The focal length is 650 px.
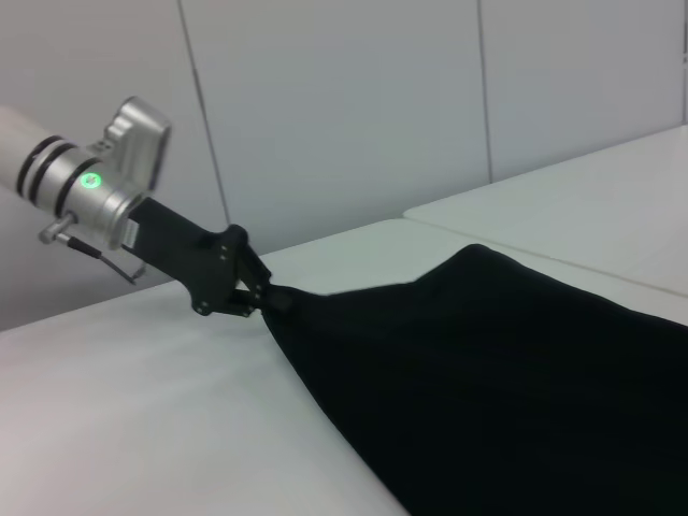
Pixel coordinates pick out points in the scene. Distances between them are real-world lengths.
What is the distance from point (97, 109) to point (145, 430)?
444 mm

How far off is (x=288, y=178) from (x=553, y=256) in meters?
0.366

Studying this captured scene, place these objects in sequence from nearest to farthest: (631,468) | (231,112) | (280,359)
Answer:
1. (631,468)
2. (280,359)
3. (231,112)

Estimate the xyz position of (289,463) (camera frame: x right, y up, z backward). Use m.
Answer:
(-0.035, -0.118, -0.375)

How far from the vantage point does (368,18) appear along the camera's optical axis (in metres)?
0.831

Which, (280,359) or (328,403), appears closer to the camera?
(328,403)

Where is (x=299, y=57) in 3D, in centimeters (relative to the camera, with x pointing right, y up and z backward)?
(-6.4, 25.0, -81.1)

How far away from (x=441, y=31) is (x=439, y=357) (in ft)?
1.838

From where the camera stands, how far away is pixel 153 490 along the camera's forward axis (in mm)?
371

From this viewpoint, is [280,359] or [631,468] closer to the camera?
[631,468]

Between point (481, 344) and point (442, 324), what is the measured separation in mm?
46

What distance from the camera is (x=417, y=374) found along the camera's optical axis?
439mm

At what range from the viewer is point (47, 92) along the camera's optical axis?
2.364ft

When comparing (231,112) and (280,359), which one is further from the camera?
(231,112)

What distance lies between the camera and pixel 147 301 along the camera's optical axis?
69.2cm

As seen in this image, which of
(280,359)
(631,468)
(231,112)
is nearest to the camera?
(631,468)

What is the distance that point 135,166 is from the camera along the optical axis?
0.540 m

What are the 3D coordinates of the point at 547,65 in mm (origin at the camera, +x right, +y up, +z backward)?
(284, 279, -946)

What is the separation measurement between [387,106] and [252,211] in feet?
0.749

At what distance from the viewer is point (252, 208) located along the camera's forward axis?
836 mm

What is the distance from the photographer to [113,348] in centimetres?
58.1

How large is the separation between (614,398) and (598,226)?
340 millimetres

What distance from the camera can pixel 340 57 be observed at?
830 mm
